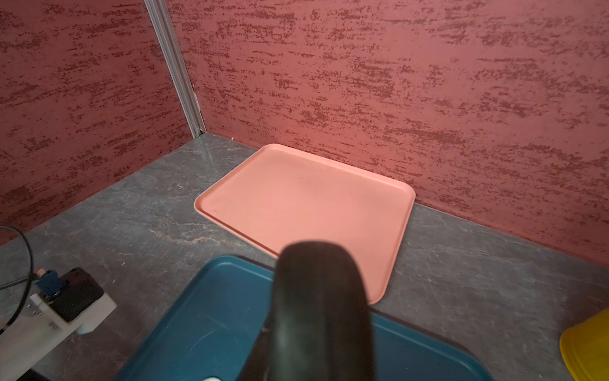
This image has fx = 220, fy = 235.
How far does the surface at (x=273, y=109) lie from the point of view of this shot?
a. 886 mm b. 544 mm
b.
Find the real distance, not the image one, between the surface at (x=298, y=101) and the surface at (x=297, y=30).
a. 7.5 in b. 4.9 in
b.
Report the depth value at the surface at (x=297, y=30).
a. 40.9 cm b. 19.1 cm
a.
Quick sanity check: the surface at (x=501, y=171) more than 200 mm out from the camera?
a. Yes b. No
a.
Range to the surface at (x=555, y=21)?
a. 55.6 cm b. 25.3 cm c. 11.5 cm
b.
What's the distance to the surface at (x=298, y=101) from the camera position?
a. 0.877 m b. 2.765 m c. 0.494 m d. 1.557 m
c.
